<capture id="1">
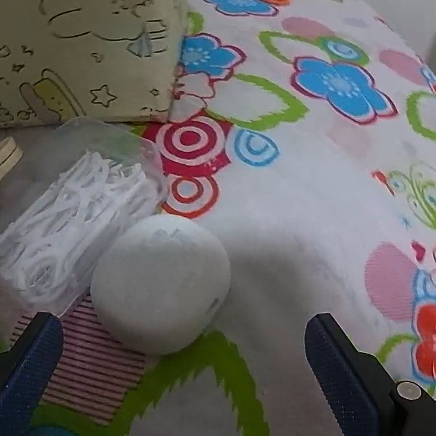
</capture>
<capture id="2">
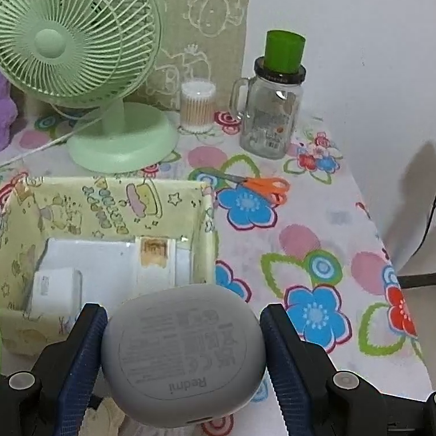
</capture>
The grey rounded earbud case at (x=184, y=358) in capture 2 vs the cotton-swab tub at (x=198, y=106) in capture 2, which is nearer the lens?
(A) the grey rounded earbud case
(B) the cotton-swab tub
(A) the grey rounded earbud case
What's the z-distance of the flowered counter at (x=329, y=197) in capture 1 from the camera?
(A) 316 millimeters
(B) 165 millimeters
(B) 165 millimeters
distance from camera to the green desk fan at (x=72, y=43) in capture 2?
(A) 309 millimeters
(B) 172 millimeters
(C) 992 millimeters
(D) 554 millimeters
(A) 309 millimeters
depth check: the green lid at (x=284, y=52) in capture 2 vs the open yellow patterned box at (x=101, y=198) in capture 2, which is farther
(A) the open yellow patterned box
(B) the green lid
(B) the green lid
